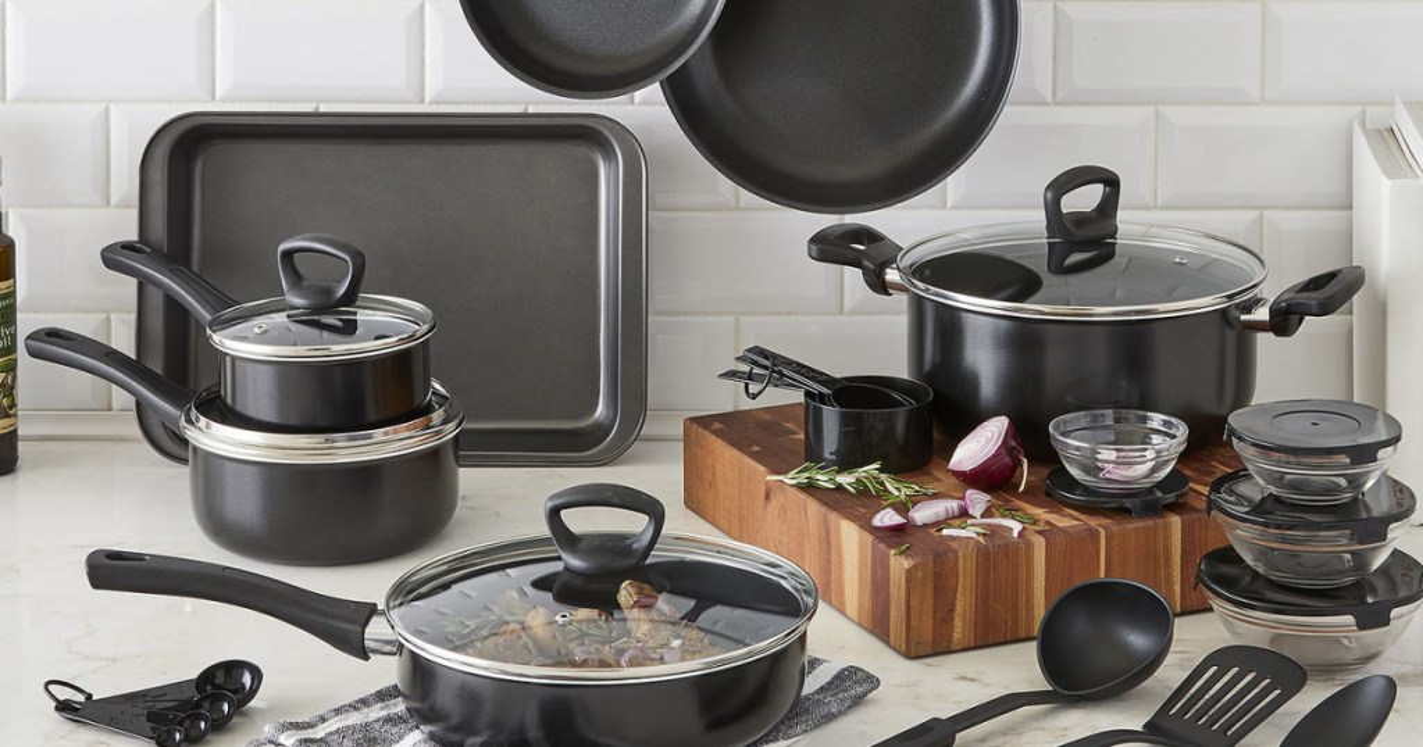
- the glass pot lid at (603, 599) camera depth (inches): 53.7
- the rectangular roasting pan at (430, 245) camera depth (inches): 75.4
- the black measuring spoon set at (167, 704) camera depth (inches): 55.7
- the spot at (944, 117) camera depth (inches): 73.3
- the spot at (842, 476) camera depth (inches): 63.4
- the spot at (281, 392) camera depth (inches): 63.3
